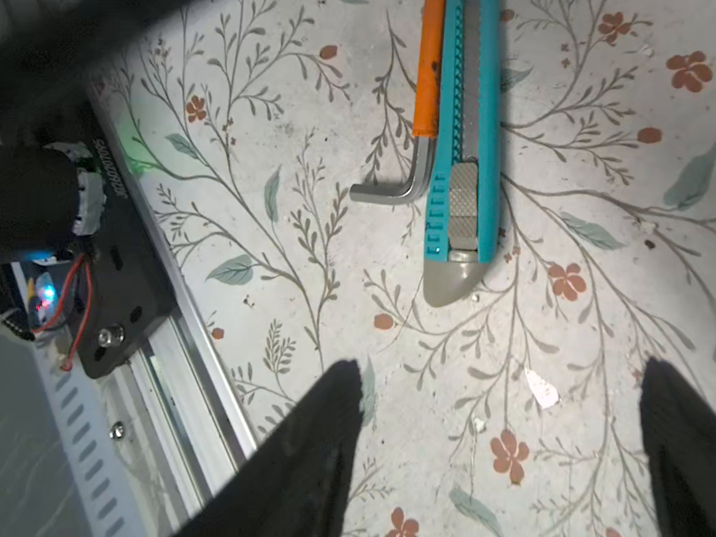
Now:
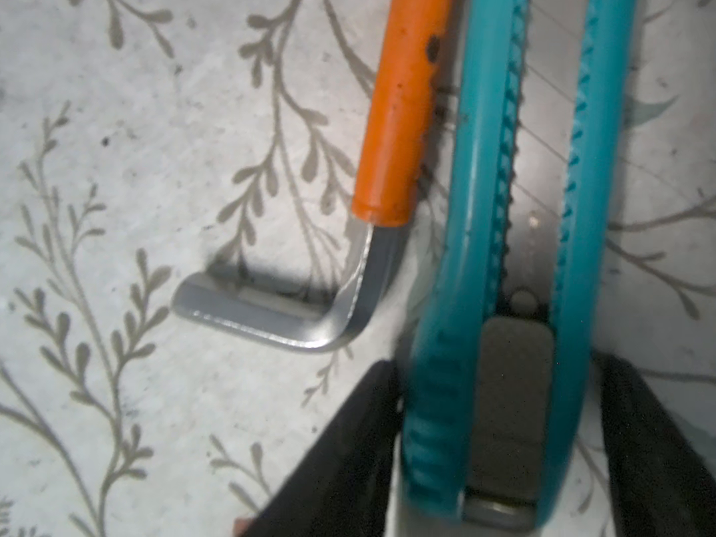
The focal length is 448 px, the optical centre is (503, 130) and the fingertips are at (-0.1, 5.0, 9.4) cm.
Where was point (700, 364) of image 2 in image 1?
[572, 184]
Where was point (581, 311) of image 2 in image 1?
[490, 153]
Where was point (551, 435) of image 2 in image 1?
[481, 212]
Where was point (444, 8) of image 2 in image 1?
[437, 52]
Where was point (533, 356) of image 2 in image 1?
[469, 175]
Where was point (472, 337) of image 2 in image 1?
[447, 174]
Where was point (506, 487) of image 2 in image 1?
[464, 243]
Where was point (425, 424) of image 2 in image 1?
[432, 220]
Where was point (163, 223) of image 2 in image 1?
[345, 168]
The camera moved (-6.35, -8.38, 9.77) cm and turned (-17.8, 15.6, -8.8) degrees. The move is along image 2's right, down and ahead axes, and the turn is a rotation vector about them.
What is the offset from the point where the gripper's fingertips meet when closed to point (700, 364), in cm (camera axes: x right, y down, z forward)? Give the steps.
In image 1: (572, 184)
Lens distortion: small
Without the rotation = (572, 184) rotated by (17.8, -15.6, 8.8) degrees = (451, 44)
Disparity in y = 44 − 364 = -320 px
Pixels from centre = 44 − 130 = -86 px
Depth = (focal length × move down − pixels from centre × move ahead) ÷ disparity = (448 × (-8.38) − (-86) × 9.77) ÷ (-320) = (-3754.24 − (-840.22)) ÷ (-320) = -2914.02 ÷ (-320) = 9.1 cm
Right of the camera ≈ 4.0 cm
Down from the camera ≈ 4.5 cm
Offset = (right, down, depth) − fingertips = (4.0, 4.5, 9.1) − (-0.1, 5.0, 9.4) = (4.1, -0.5, -0.3) cm
Between the fingers? maybe
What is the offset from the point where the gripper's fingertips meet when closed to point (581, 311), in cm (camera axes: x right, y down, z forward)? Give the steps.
In image 1: (490, 153)
Lens distortion: small
Without the rotation = (490, 153) rotated by (17.8, -15.6, 8.8) degrees = (368, -4)
Disparity in y = -4 − 311 = -315 px
Pixels from centre = -4 − 130 = -134 px
Depth = (focal length × move down − pixels from centre × move ahead) ÷ disparity = (448 × (-8.38) − (-134) × 9.77) ÷ (-315) = (-3754.24 − (-1309.18)) ÷ (-315) = -2445.06 ÷ (-315) = 7.8 cm
Right of the camera ≈ 1.4 cm
Down from the camera ≈ 2.9 cm
Offset = (right, down, depth) − fingertips = (1.4, 2.9, 7.8) − (-0.1, 5.0, 9.4) = (1.5, -2.1, -1.6) cm
Between the fingers? no
